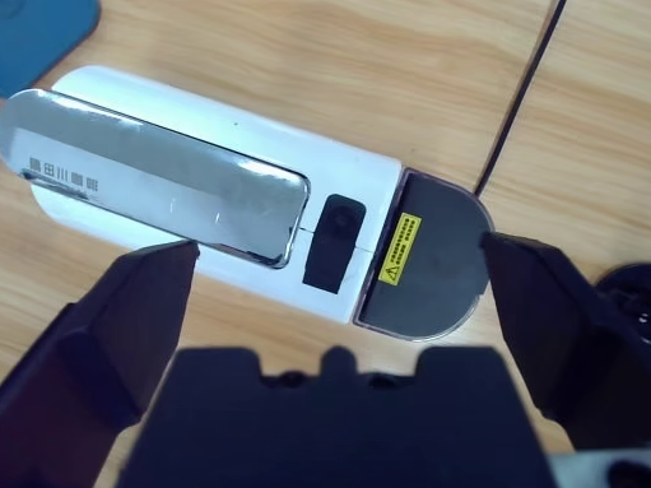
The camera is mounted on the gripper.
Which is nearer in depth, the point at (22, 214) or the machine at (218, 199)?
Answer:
the machine at (218, 199)
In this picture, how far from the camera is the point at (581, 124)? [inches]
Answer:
14.4 in
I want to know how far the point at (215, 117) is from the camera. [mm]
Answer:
205 mm
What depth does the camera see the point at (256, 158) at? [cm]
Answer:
19.3 cm
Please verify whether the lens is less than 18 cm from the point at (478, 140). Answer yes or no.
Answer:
no
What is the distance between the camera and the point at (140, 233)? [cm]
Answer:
20.7 cm
